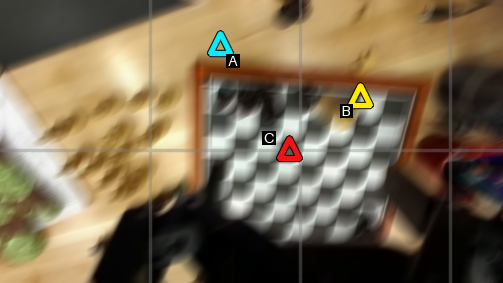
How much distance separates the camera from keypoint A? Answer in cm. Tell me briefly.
45 centimeters.
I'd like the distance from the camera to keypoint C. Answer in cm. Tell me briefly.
Maybe 49 centimeters.
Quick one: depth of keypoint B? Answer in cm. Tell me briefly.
I'd say 46 centimeters.
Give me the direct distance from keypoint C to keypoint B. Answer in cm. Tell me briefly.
~14 centimeters
